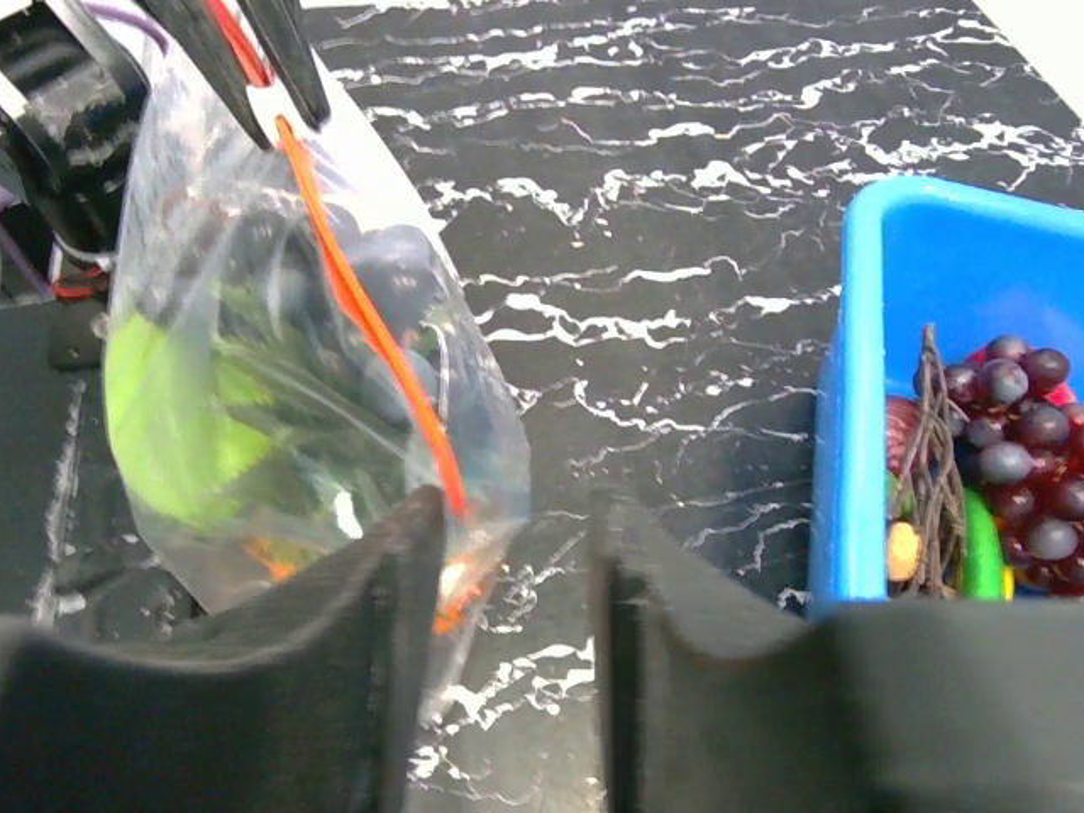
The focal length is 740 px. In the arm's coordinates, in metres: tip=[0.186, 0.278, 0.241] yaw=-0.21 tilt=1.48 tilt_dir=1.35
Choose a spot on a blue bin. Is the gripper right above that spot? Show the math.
Blue bin: at (974, 261)
Spot straight below the gripper: (494, 728)
Offset right in the image: about 0.242 m
Offset up in the image: about 0.206 m
Image right, in the arm's axes = (cos(yaw), sin(yaw)) = (cos(-0.21), sin(-0.21)) = (0.978, -0.208)
Image up, in the arm's axes = (-sin(yaw), cos(yaw)) = (0.208, 0.978)
Move = offset right * image right + offset up * image up = 0.242 * (0.978, -0.208) + 0.206 * (0.208, 0.978) = (0.280, 0.151) m
Goal = tip + move = (0.186, 0.278) + (0.280, 0.151) = (0.466, 0.429) m
Length of the move = sqrt(0.280^2 + 0.151^2) = 0.318 m
Lined up (within 0.02 m)? 0.318 >= 0.02, so no
